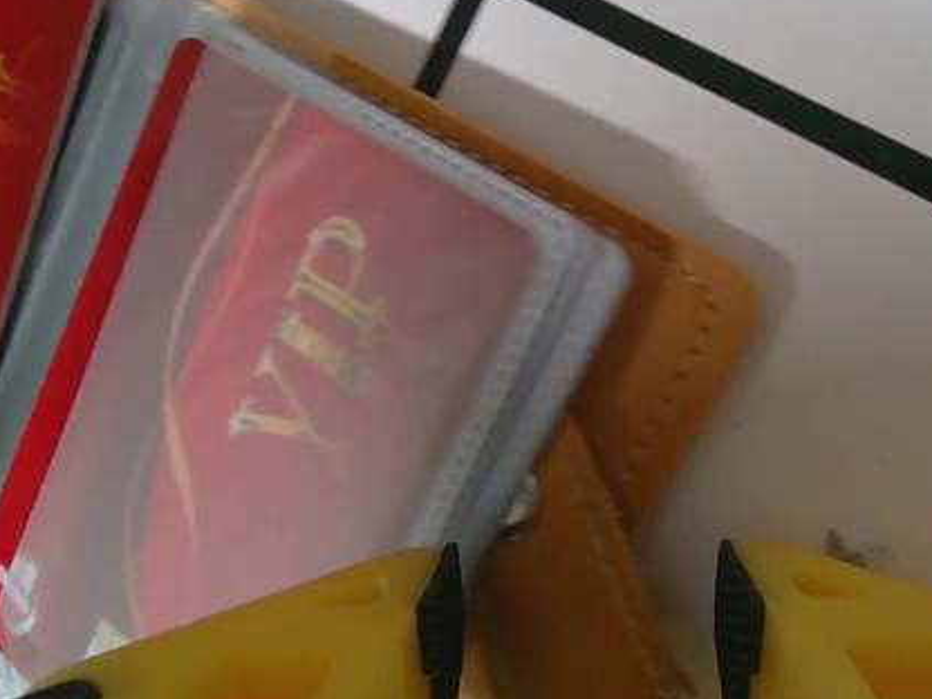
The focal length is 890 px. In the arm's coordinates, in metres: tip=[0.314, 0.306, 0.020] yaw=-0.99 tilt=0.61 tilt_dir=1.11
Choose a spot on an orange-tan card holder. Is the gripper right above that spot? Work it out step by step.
Orange-tan card holder: pixel (572, 670)
Spot straight below the gripper: (593, 586)
Offset right in the picture ≈ -0.003 m
Offset up in the picture ≈ -0.010 m
Picture right, in the arm's axes = (cos(yaw), sin(yaw)) = (cos(-0.99), sin(-0.99)) = (0.549, -0.836)
Picture up, in the arm's axes = (-sin(yaw), cos(yaw)) = (0.836, 0.549)
Move = offset right × picture right + offset up × picture up = -0.003 × (0.549, -0.836) + (-0.010) × (0.836, 0.549) = (-0.010, -0.003) m
Goal = tip + move = (0.314, 0.306) + (-0.010, -0.003) = (0.304, 0.303) m
Length of the move = √((-0.010)² + (-0.003)²) = 0.010 m
Lined up (within 0.02 m)? 0.010 < 0.02, so yes
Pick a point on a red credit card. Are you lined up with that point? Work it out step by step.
Red credit card: pixel (287, 366)
Spot straight below the gripper: (593, 586)
Offset right in the picture ≈ -0.033 m
Offset up in the picture ≈ 0.024 m
Picture right, in the arm's axes = (cos(yaw), sin(yaw)) = (cos(-0.99), sin(-0.99)) = (0.549, -0.836)
Picture up, in the arm's axes = (-sin(yaw), cos(yaw)) = (0.836, 0.549)
Move = offset right × picture right + offset up × picture up = -0.033 × (0.549, -0.836) + 0.024 × (0.836, 0.549) = (0.002, 0.041) m
Goal = tip + move = (0.314, 0.306) + (0.002, 0.041) = (0.316, 0.347) m
Length of the move = √(0.002² + 0.041²) = 0.041 m
Lined up (within 0.02 m)? 0.041 ≥ 0.02, so no
